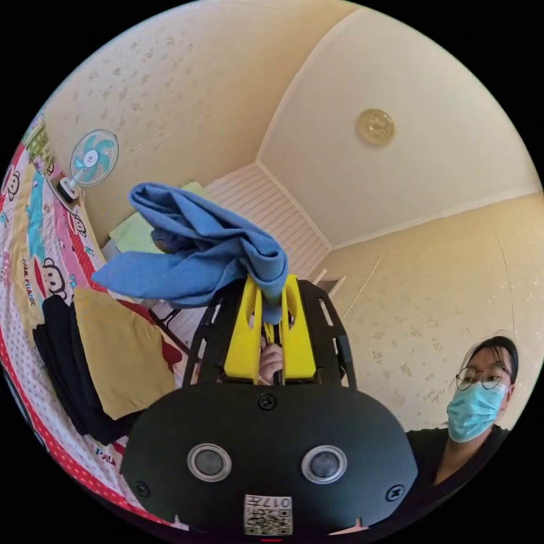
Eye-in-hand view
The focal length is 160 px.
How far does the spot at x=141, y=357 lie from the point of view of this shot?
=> 297 mm
